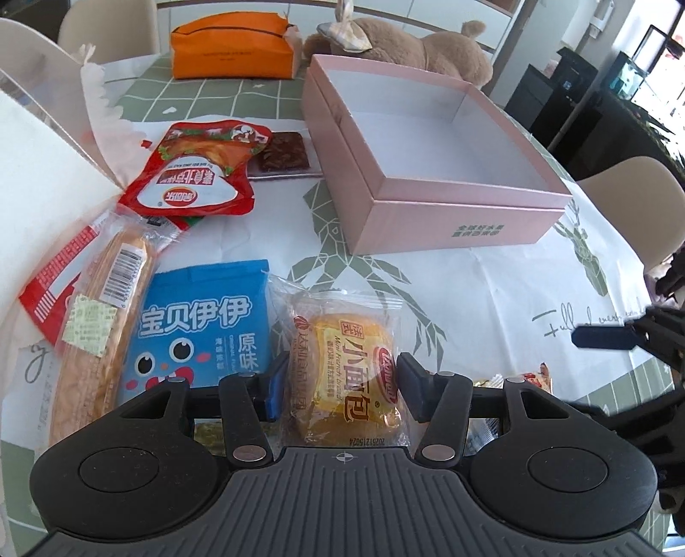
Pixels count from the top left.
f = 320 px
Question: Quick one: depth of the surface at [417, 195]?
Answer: 7.0 in.

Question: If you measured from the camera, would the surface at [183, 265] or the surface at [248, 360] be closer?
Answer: The surface at [248, 360].

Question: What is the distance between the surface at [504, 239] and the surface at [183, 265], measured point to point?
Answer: 9.7 in.

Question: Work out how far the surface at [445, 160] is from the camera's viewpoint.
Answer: 11.8 in.

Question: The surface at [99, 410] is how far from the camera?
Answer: 4.1 in.

